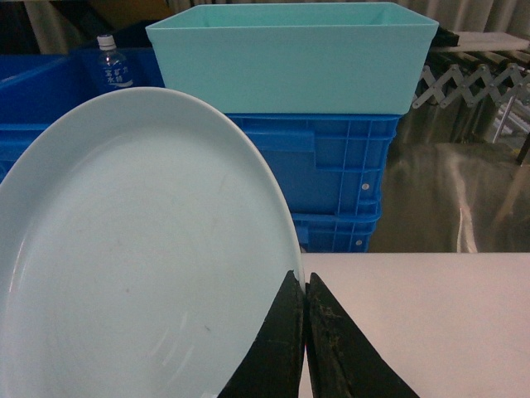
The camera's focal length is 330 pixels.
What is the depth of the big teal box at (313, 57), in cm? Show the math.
Actual span ≈ 30.3 cm
Opposite edges: (156, 56), (425, 58)
Span in pixels = √((425 − 156)² + (58 − 56)²) = 269 px
Distance = focal length × actual span ÷ span in pixels = 330 × 30.3 ÷ 269 = 37.2 cm
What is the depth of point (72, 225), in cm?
15.8
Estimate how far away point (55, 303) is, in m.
0.15
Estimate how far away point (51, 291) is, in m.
0.15
